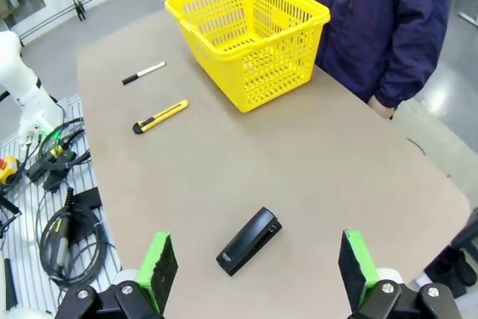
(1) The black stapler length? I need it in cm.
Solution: approximately 11.4 cm
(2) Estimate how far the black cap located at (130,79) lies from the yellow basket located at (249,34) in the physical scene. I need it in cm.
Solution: approximately 36.8 cm
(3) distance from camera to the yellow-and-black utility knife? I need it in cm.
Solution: approximately 69.3 cm
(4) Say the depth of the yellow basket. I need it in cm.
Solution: approximately 85.7 cm
